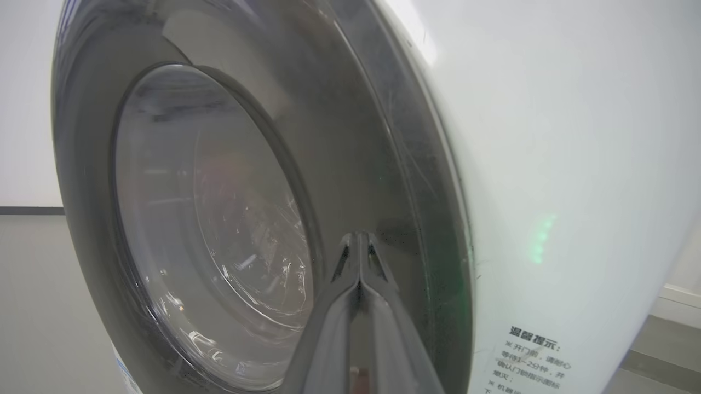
- Depth check: is the point at column 203, row 359 in front of the point at column 265, row 86 from the camera's point of view?
A. No
B. Yes
- A. No
- Depth check: is the point at column 243, row 90 in front of the point at column 186, row 271 from the camera's point of view?
A. No
B. Yes
- B. Yes
- Depth check: is the point at column 151, row 109 in front of the point at column 85, row 208 from the camera's point of view?
A. No
B. Yes
- B. Yes
- Depth to the point at column 110, row 318, please.
A. 0.296 metres
B. 0.198 metres
- A. 0.296 metres
- dist the point at column 265, row 86 to the point at column 85, row 208?
A. 0.856 metres
B. 0.145 metres
C. 0.262 metres
D. 0.474 metres
- C. 0.262 metres
- distance from the point at column 243, row 90 to the point at column 110, row 318?
A. 0.327 metres
B. 0.161 metres
- A. 0.327 metres
- Any idea how far the point at column 151, row 109 is from the point at column 186, row 271?
A. 0.292 metres
B. 0.176 metres
- B. 0.176 metres
